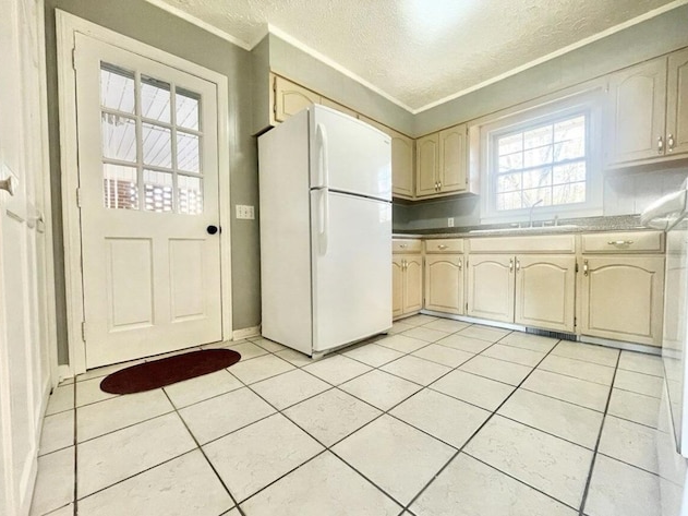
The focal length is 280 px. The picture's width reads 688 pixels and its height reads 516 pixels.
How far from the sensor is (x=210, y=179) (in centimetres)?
212

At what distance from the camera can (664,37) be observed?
6.71 ft

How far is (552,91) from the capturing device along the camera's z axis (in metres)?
2.53

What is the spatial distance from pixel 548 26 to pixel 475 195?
1.49 m

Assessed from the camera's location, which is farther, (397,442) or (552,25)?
(552,25)

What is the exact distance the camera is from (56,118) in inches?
61.9

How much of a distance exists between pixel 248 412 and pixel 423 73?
3.14m

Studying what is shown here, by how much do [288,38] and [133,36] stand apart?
3.45 ft

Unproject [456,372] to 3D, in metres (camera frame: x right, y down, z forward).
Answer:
(0.65, 0.66, 1.64)

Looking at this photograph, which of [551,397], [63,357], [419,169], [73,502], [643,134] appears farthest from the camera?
[419,169]

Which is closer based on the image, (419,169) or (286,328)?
(286,328)

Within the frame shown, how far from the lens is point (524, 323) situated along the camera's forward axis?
2384mm

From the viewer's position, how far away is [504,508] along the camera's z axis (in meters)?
0.78

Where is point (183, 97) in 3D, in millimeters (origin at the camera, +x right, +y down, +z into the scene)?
(-1153, -1152, 2033)

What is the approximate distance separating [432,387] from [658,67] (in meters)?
2.78

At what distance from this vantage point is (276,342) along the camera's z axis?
85.5 inches

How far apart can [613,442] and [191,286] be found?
2377 mm

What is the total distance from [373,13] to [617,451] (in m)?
2.74

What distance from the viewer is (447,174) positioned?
3.20 m

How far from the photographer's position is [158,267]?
6.23 feet

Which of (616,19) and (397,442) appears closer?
(397,442)

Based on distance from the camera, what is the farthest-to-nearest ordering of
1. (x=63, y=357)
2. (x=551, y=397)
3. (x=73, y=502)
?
1. (x=63, y=357)
2. (x=551, y=397)
3. (x=73, y=502)

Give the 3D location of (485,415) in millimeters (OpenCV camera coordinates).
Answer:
(608, 674, 1220)
